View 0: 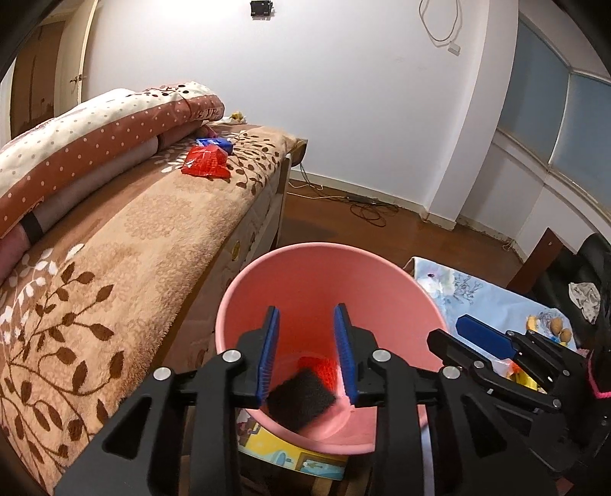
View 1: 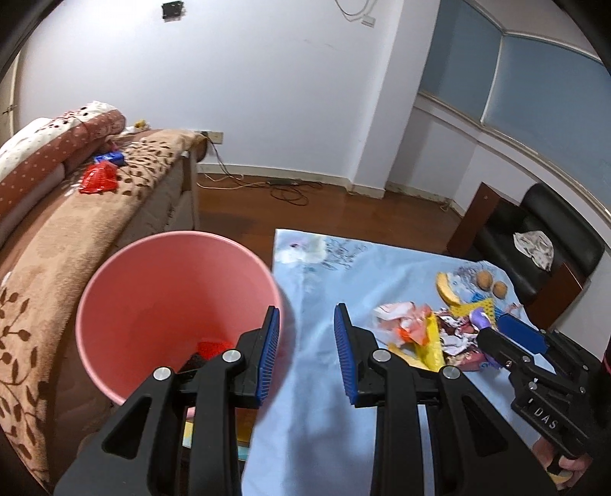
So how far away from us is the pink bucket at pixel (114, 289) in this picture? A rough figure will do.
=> Around 218 mm.
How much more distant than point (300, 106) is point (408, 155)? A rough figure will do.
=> Around 427 mm.
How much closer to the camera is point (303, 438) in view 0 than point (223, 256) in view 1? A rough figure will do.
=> 169 mm.
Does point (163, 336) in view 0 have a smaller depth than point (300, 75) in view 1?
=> Yes.
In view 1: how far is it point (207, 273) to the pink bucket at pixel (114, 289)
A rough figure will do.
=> Around 134 mm.
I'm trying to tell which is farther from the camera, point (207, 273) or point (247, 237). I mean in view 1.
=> Point (247, 237).
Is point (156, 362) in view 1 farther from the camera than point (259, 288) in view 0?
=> Yes.
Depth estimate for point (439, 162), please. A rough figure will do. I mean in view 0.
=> Around 1461 mm.
